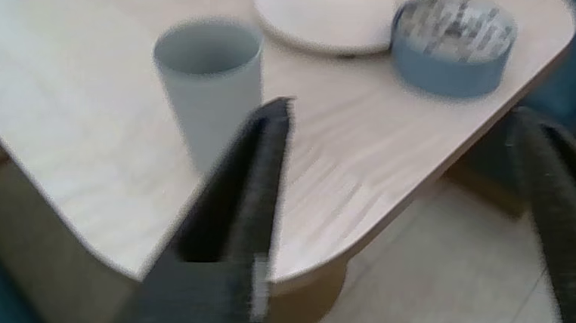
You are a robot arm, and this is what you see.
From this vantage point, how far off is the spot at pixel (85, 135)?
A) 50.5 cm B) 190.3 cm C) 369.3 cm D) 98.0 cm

A) 50.5 cm

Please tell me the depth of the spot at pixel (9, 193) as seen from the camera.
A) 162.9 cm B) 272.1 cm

A) 162.9 cm

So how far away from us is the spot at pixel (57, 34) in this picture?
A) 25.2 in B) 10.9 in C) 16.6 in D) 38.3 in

A) 25.2 in

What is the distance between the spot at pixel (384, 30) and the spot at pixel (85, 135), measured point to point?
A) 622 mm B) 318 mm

B) 318 mm

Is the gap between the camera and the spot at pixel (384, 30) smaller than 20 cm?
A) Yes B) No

B) No

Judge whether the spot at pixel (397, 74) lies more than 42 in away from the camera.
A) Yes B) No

B) No

